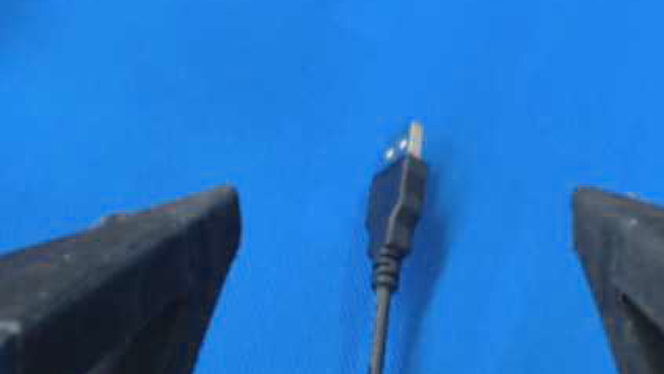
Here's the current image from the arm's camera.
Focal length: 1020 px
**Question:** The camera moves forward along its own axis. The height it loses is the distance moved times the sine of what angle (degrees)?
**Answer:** 57

